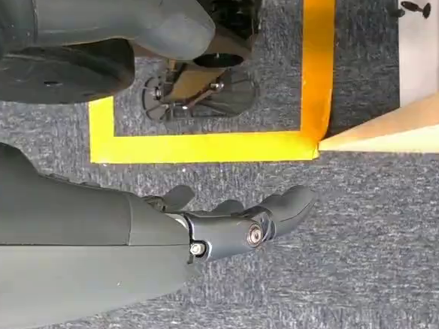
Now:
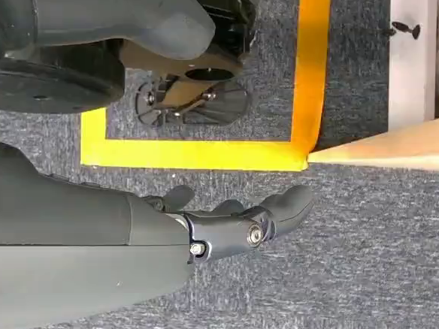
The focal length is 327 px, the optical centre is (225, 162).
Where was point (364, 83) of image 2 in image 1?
[374, 67]
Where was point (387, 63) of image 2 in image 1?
[397, 45]
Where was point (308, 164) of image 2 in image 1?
[319, 152]
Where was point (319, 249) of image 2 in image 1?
[333, 237]
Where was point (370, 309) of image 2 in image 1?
[388, 297]
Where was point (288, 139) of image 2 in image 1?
[297, 128]
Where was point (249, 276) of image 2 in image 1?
[264, 267]
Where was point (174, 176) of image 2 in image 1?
[184, 170]
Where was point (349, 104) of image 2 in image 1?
[358, 89]
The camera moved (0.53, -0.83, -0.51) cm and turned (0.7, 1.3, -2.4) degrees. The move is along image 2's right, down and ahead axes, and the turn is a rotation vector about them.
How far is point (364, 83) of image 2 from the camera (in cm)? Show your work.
In image 1: (374, 67)
Lens distortion: small
Without the rotation = (374, 67) rotated by (-0.7, -1.3, 2.4) degrees = (368, 78)
Parallax in y = 78 - 83 = -5 px, too small to triangulate
Depth by eye ≈ 65.5 cm
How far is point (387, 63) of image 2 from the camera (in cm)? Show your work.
In image 1: (397, 45)
Lens distortion: small
Without the rotation = (397, 45) rotated by (-0.7, -1.3, 2.4) degrees = (392, 58)
Parallax in x = 392 - 387 = 5 px, too small to triangulate
Depth by eye ≈ 64.9 cm
